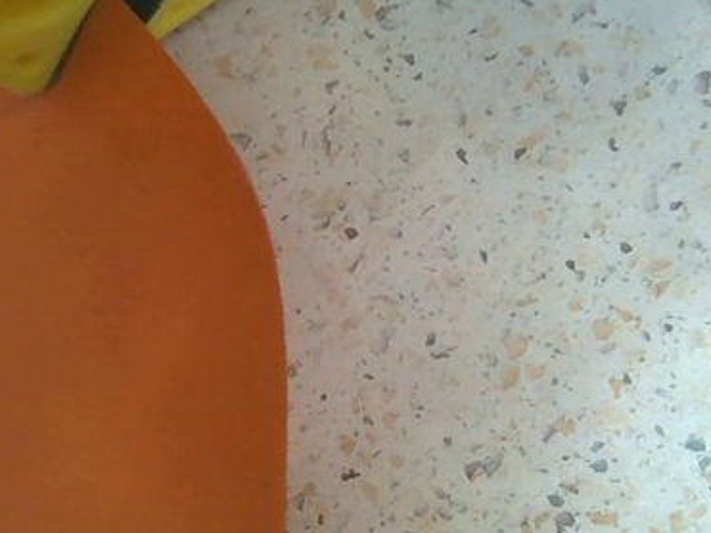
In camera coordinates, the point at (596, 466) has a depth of 121 millimeters.
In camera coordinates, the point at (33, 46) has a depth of 93 millimeters.
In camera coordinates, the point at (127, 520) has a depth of 116 millimeters.
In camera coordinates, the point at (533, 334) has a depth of 124 millimeters.
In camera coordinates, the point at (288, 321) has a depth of 128 millimeters.
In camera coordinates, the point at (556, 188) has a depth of 127 millimeters.
